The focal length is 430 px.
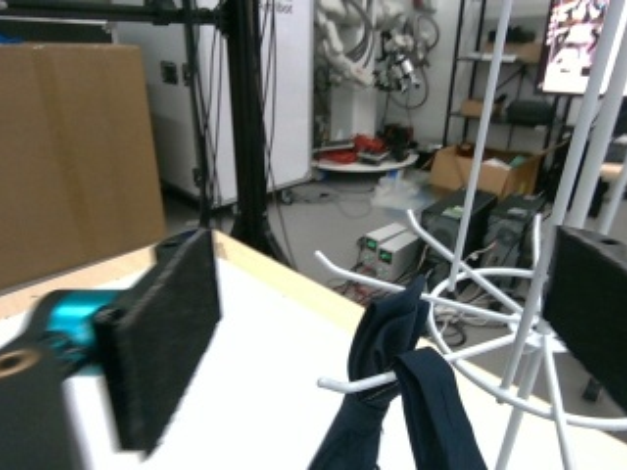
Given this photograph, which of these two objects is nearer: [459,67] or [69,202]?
[69,202]

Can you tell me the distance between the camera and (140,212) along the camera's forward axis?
6.745 ft

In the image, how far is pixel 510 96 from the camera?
296.4cm

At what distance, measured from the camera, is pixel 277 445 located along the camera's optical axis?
361mm

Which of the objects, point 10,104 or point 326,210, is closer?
point 10,104

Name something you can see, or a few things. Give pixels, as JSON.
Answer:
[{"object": "dark bow tie", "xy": [402, 390]}]

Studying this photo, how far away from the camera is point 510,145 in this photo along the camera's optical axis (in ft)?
9.607

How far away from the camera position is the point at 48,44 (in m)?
1.632

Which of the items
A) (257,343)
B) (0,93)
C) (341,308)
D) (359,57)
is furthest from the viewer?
(359,57)

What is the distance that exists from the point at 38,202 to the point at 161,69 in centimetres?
92.3

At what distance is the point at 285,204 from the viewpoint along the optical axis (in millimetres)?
2660

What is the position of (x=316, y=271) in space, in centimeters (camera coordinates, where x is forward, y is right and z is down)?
(194.7, 1.6, 16.5)

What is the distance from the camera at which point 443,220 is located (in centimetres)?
155.9

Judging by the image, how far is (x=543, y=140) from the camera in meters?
2.774

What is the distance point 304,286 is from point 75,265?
65.57 inches

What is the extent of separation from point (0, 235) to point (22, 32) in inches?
31.63

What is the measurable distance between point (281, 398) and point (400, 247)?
1461 mm

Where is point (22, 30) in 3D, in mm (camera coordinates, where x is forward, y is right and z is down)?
(1724, -1139, -804)
